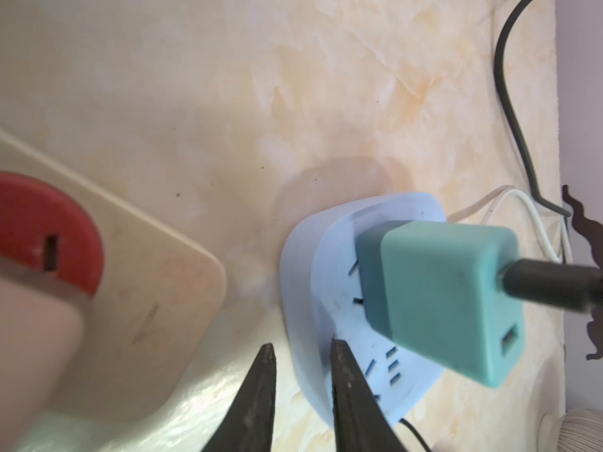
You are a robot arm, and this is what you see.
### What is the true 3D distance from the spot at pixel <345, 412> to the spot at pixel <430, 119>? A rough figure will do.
18 cm

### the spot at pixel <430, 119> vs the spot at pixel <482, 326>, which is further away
the spot at pixel <430, 119>

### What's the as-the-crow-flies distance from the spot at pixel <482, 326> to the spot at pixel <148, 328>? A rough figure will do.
9 cm

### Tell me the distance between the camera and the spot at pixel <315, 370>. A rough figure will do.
10 cm

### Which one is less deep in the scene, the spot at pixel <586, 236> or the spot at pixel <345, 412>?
the spot at pixel <345, 412>

